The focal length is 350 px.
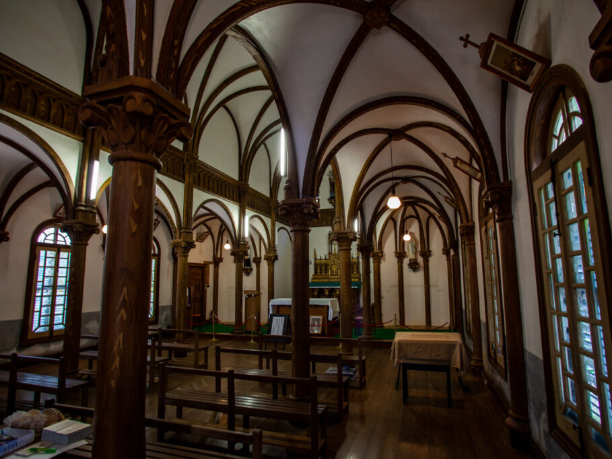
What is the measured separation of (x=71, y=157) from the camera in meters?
7.36

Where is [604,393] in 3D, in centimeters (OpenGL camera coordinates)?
(233, -128, -265)

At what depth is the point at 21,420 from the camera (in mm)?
3232

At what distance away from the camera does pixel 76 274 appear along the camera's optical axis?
23.7ft

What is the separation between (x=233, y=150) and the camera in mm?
12973

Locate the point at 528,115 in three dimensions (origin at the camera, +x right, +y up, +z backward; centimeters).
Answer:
(252, 129, -388)

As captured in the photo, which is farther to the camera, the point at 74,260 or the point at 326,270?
the point at 326,270

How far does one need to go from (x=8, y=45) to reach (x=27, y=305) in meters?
7.14

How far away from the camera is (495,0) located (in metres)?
4.17

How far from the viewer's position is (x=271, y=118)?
1337cm

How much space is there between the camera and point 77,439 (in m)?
3.06

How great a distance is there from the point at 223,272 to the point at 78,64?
44.2 feet

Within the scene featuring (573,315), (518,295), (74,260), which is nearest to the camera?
(573,315)

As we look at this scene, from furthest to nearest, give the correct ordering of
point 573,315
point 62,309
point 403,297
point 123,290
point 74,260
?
1. point 403,297
2. point 62,309
3. point 74,260
4. point 573,315
5. point 123,290

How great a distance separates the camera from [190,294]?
57.2 ft

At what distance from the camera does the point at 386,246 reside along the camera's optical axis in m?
18.8

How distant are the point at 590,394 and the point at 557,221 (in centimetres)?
153

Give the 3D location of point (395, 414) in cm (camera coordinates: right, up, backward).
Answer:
(146, -300, -566)

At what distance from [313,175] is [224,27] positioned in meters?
3.06

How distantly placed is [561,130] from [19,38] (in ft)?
27.9

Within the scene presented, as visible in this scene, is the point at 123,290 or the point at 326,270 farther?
the point at 326,270

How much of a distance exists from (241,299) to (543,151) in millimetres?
11858
